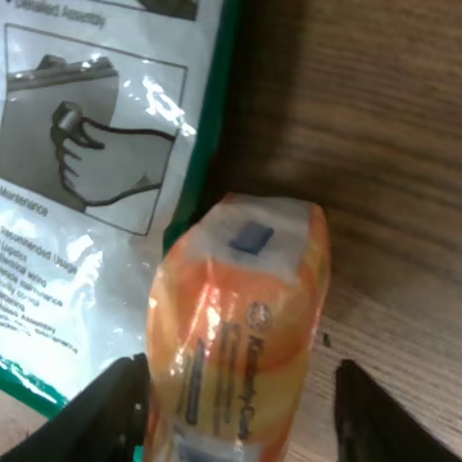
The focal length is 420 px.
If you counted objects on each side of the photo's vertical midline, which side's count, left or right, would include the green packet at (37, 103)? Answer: Left.
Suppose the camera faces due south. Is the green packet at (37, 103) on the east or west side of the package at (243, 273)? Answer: East.
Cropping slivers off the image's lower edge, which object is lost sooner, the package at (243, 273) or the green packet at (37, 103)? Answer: The package.
